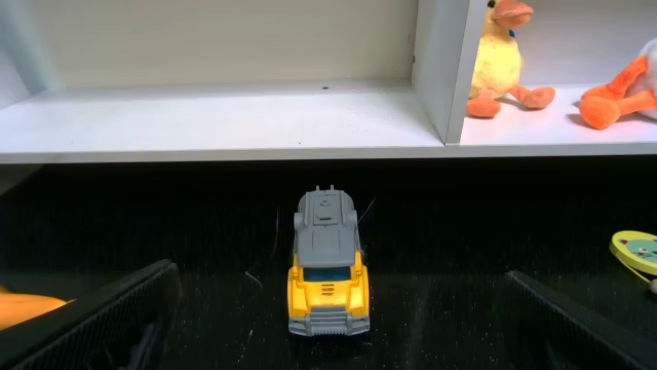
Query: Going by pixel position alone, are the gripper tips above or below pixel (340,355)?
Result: above
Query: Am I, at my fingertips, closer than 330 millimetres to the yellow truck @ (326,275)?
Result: yes
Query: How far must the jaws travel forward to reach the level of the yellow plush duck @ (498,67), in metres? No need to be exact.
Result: ~0.29 metres
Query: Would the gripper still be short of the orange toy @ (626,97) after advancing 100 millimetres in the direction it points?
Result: yes
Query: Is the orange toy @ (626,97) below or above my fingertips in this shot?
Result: above
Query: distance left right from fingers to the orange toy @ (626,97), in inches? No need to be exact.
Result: right 10 inches
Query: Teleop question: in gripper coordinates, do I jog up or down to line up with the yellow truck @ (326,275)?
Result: down
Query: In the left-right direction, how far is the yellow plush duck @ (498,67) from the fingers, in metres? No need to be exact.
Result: right 0.16 metres
